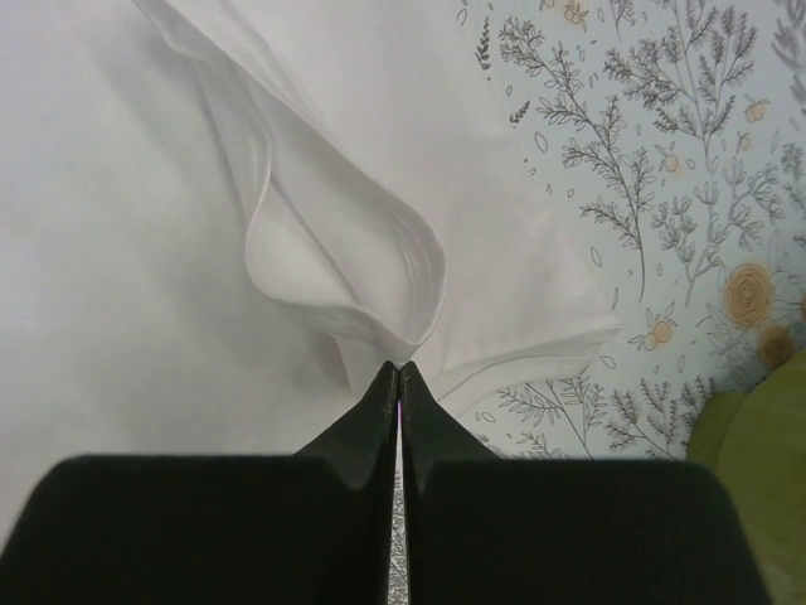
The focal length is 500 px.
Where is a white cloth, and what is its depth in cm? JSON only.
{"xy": [404, 232], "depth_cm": 21.5}
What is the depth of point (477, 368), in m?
0.24
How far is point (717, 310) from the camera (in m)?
0.29
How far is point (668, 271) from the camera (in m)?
0.28
